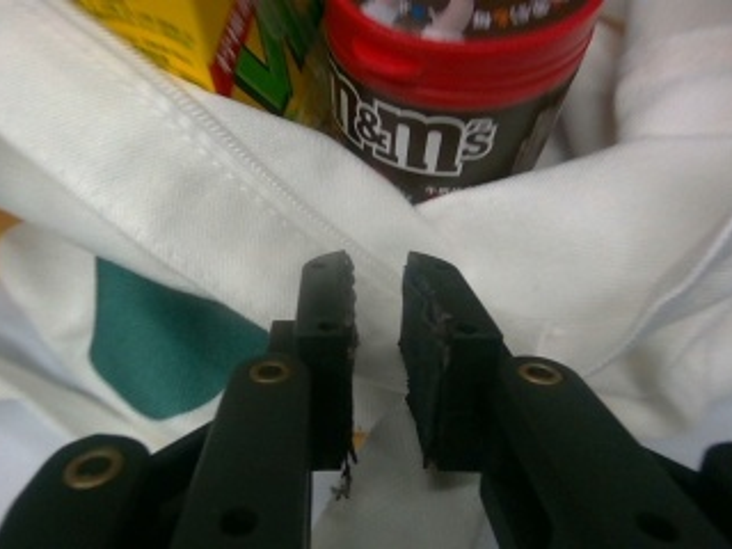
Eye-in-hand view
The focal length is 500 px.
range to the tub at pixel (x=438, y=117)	114 mm
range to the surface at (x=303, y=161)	104 mm
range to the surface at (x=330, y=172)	107 mm
